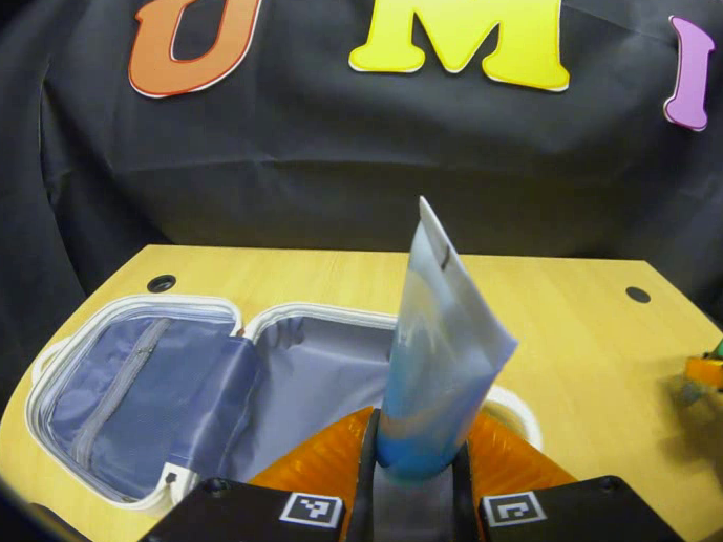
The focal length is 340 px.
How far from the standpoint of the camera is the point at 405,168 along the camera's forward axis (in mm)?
511

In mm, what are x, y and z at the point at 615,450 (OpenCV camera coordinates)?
(253, 220, 227)

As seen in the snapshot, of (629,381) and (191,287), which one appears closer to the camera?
(629,381)

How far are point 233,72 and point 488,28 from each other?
0.417 meters

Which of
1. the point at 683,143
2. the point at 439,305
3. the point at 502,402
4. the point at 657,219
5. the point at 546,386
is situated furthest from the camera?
the point at 657,219

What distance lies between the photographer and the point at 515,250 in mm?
582

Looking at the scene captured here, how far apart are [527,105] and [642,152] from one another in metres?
0.267

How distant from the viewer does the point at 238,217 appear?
58.2 cm

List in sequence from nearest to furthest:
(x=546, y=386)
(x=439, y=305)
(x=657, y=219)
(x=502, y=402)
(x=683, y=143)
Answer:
(x=439, y=305) < (x=502, y=402) < (x=546, y=386) < (x=683, y=143) < (x=657, y=219)

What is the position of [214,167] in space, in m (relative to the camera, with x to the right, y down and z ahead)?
(-0.267, -0.203, 0.530)

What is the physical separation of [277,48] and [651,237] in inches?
33.32

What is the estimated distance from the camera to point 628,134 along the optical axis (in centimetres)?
41.4

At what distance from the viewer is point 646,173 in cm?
45.0

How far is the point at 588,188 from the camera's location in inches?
19.23

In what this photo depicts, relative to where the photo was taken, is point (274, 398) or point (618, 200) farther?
point (618, 200)

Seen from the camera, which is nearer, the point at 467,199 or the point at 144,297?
the point at 144,297

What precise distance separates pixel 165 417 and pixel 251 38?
59.6cm

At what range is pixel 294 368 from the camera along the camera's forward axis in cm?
34.2

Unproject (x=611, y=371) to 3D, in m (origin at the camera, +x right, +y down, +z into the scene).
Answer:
(0.314, 0.152, 0.326)

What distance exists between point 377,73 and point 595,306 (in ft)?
1.805

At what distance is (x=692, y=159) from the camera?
404mm

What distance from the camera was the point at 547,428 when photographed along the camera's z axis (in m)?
0.273

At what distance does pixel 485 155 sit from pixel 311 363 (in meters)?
0.432
